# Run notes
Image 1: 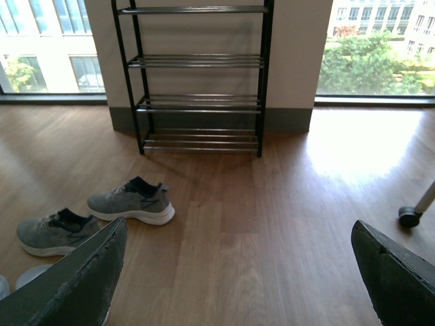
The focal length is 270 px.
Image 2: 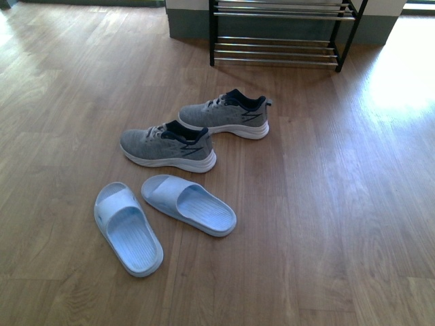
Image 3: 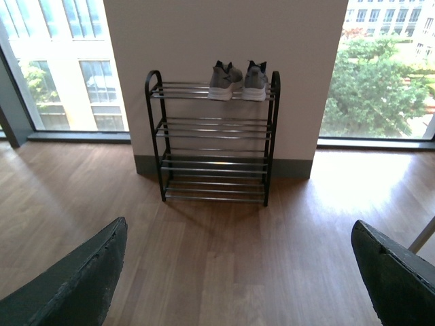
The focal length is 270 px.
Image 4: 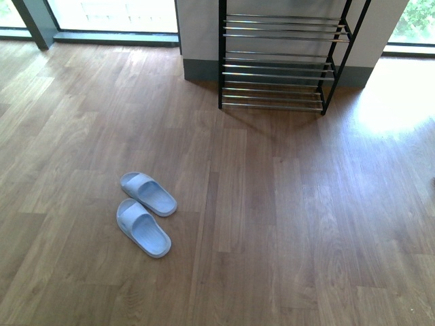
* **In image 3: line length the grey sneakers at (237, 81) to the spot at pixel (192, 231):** 60 cm.
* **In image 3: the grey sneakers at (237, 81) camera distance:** 99 cm.
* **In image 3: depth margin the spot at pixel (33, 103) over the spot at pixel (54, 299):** 165 cm.
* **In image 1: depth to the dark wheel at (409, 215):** 77 cm.
